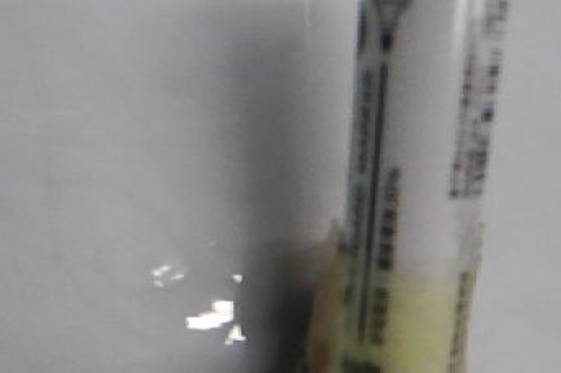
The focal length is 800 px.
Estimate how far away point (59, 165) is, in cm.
10.8
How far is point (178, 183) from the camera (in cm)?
11.4
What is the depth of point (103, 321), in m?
0.113
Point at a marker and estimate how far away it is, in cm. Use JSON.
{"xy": [392, 298], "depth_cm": 9.0}
